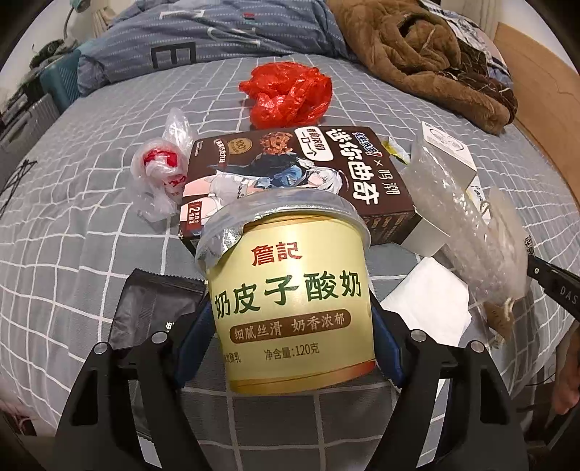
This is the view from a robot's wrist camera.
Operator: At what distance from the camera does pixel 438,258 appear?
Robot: Pixel 438,258 lies at roughly 15.2 centimeters from the camera.
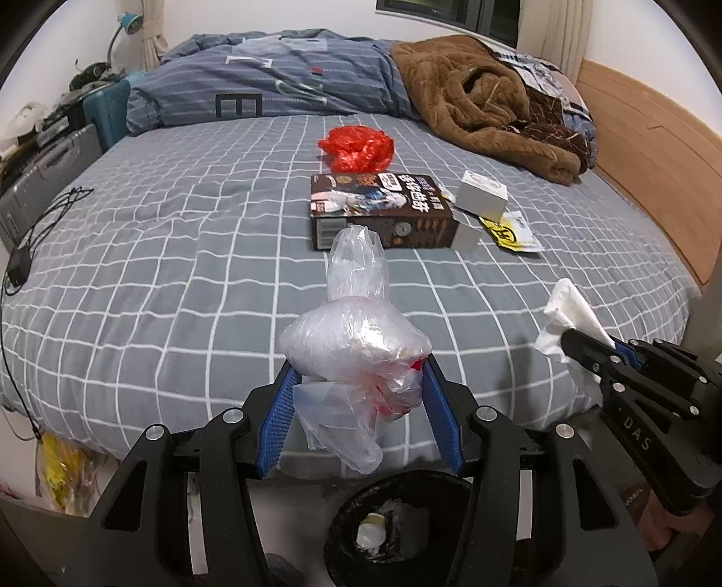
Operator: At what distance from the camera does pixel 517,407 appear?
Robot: Pixel 517,407 lies at roughly 20.1 centimeters from the camera.
